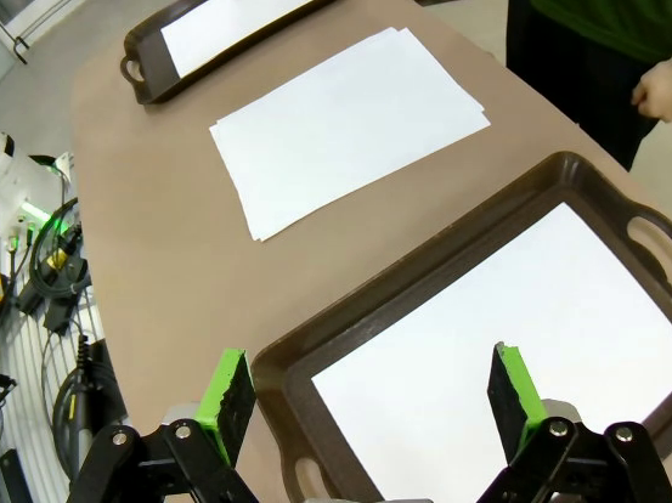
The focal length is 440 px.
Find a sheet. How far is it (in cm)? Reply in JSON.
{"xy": [380, 105], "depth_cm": 52.2}
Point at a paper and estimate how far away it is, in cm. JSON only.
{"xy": [553, 295], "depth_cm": 36.6}
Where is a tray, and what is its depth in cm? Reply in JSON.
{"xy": [148, 68], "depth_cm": 68.5}
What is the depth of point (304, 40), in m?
0.62
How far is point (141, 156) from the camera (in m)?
0.58
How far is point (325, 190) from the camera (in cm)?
48.0
